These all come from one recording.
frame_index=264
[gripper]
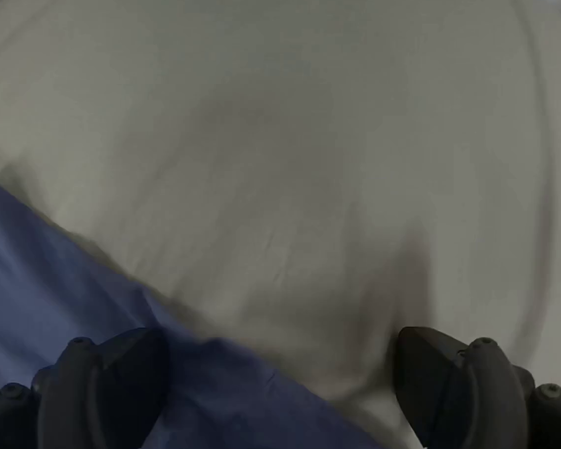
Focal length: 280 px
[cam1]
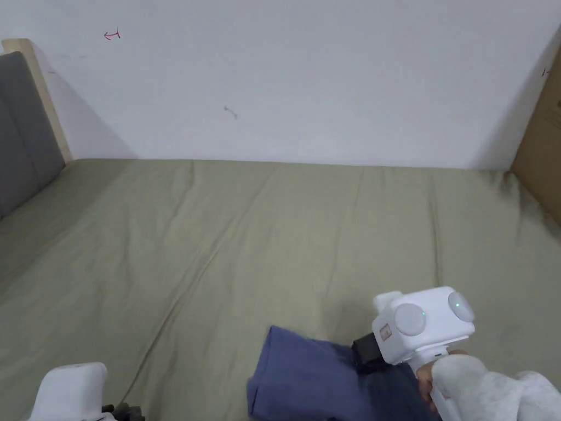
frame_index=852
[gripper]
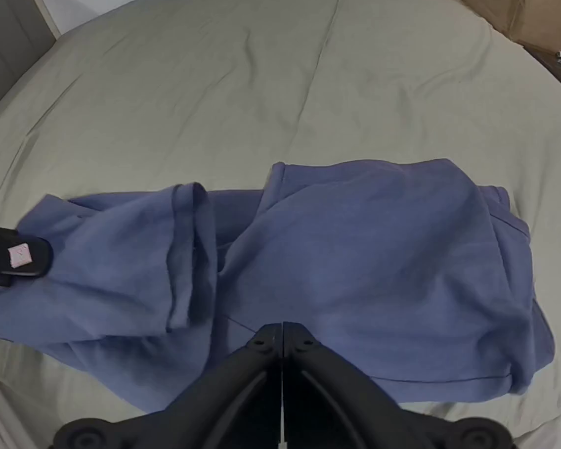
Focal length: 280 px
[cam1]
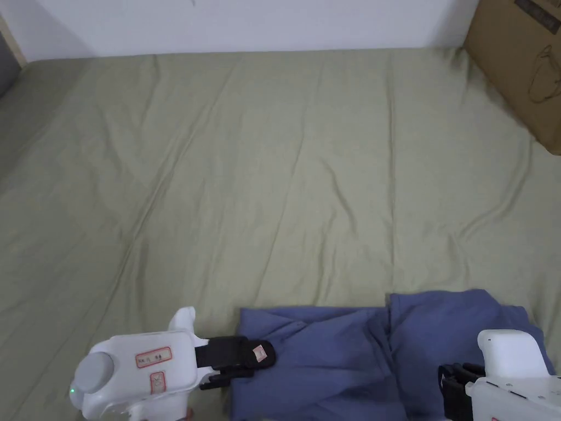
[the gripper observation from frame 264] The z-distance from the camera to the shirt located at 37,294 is 0.08 meters.
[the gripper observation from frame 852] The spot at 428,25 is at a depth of 0.37 meters.
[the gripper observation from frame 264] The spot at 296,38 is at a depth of 0.12 meters.
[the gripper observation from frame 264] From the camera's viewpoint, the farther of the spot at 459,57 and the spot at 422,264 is the spot at 459,57.
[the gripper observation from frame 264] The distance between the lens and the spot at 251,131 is 0.10 meters.
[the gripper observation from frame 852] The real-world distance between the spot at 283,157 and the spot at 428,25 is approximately 0.42 meters.
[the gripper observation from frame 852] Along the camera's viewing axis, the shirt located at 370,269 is 0.16 meters out.
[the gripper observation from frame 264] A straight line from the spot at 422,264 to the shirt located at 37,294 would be 0.14 meters long.
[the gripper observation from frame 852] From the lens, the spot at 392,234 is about 0.17 meters away.
